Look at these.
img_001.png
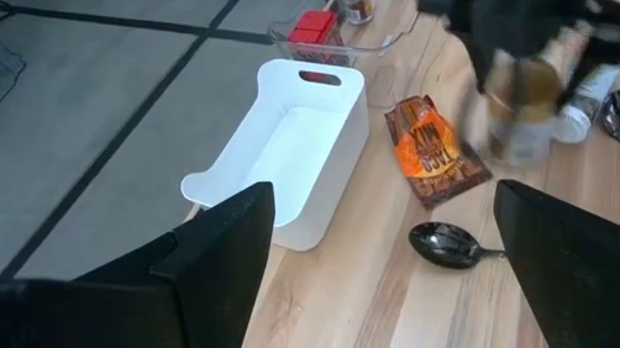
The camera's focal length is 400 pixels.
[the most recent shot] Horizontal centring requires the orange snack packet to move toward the left.
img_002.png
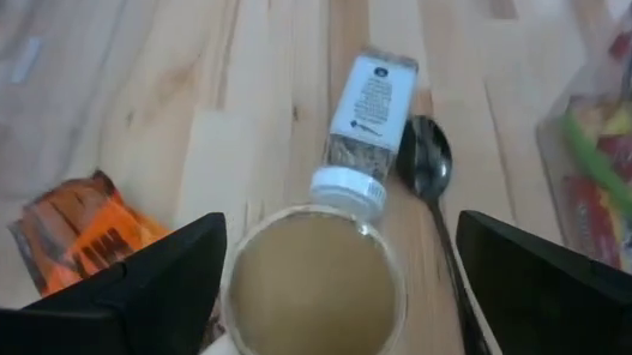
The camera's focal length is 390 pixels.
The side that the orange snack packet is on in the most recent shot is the left.
